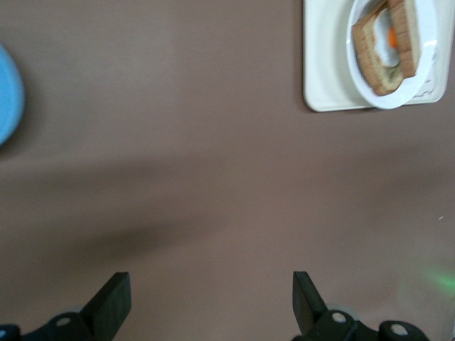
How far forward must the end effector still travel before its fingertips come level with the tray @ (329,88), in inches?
Around 12.6 in to go.
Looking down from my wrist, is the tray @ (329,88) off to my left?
No.
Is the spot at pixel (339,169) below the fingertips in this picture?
No.
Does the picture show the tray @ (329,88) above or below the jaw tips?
The tray @ (329,88) appears above the jaw tips in the picture.
